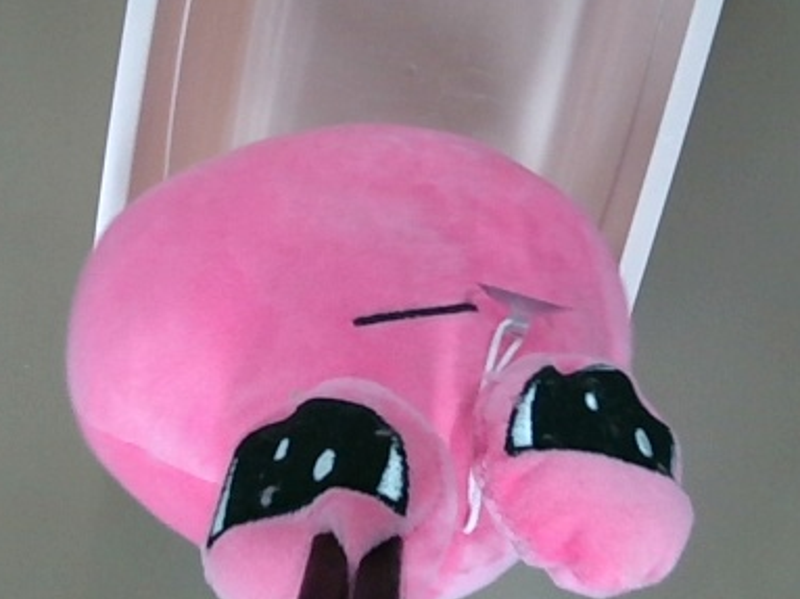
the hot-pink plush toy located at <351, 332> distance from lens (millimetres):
194
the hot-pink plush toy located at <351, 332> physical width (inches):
6
